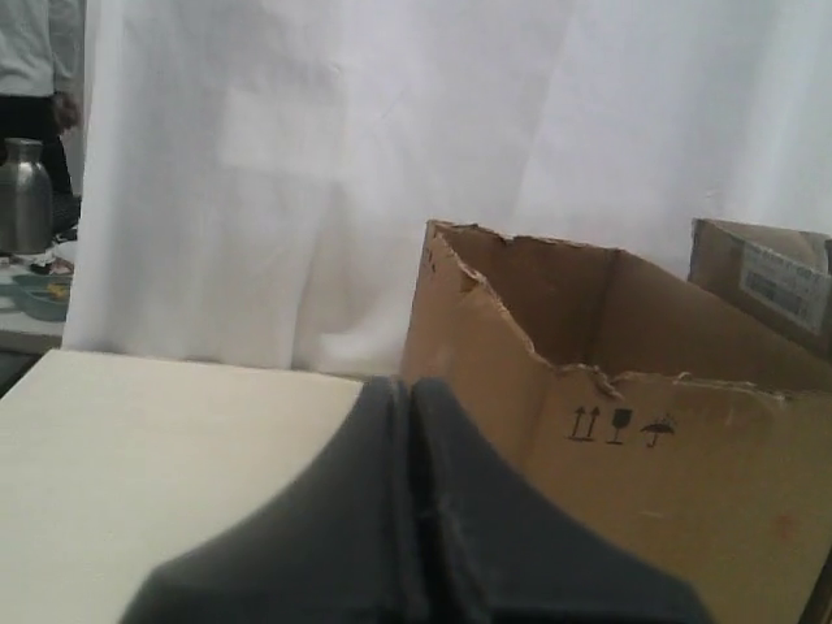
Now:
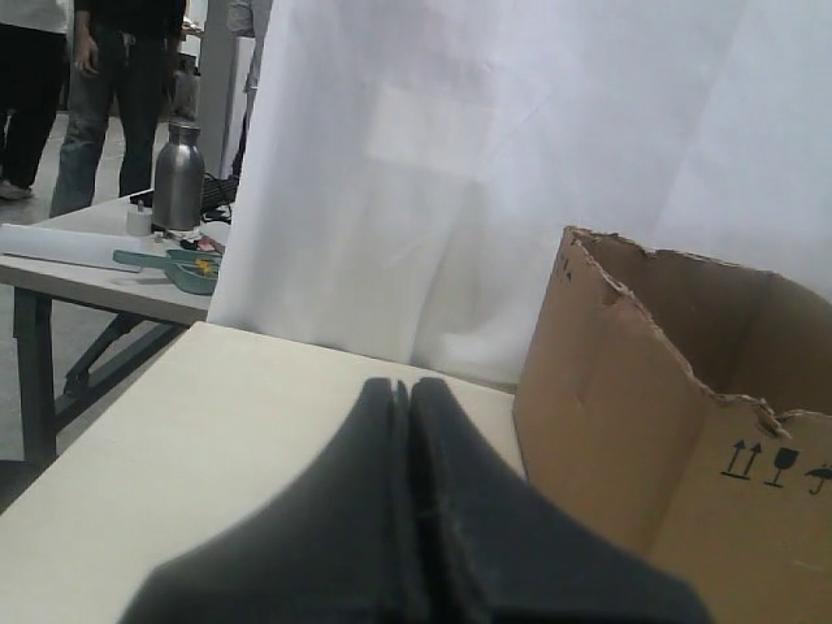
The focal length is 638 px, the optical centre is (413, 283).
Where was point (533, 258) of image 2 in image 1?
[401, 253]
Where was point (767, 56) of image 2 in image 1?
[594, 49]
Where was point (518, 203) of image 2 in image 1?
[381, 201]
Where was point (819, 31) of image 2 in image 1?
[637, 24]
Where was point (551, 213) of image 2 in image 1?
[414, 208]
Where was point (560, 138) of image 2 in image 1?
[415, 135]
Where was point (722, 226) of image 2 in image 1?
[570, 210]
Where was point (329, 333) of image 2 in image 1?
[201, 349]
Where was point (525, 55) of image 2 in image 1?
[372, 55]
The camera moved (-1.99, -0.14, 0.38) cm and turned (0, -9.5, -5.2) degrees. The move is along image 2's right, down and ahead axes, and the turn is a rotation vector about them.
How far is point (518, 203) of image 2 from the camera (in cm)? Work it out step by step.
Same point in image 1: (381, 201)
Lens distortion: small
Without the rotation = (381, 201) rotated by (0, 9.5, 5.2) degrees = (495, 203)
Shift in x = 495 - 518 = -23 px
Pixels from centre = 495 - 413 = 82 px
Depth = (focal length * move right - pixels from centre * move ahead) / shift = (638 * (-1.99) - 82 * 0.38) / (-23) = (-1269.62 - 31.16) / (-23) = -1300.78 / (-23) = 56.6 cm
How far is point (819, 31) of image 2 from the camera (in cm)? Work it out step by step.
Same point in image 1: (637, 24)
Lens distortion: small
Without the rotation = (637, 24) rotated by (0, 9.5, 5.2) degrees = (790, 31)
Shift in x = 790 - 819 = -29 px
Pixels from centre = 790 - 413 = 377 px
Depth = (focal length * move right - pixels from centre * move ahead) / shift = (638 * (-1.99) - 377 * 0.38) / (-29) = (-1269.62 - 143.26) / (-29) = -1412.88 / (-29) = 48.7 cm
